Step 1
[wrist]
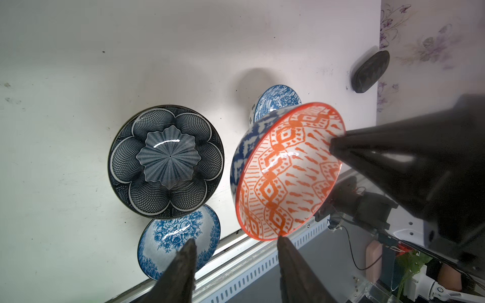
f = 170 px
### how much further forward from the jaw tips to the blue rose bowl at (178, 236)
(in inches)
Approximately 5.4 in.

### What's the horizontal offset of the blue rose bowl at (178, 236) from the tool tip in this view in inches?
Close to 4.1 in to the left.

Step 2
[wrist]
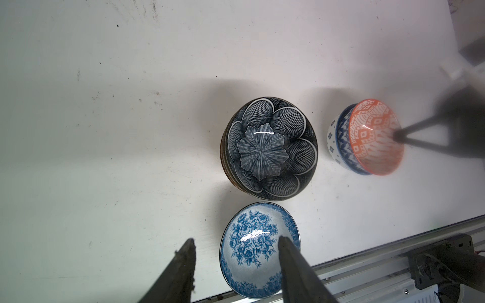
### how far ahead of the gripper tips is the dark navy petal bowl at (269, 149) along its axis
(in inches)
6.0 in more.

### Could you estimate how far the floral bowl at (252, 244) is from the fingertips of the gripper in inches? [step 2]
I estimate 8.1 in.

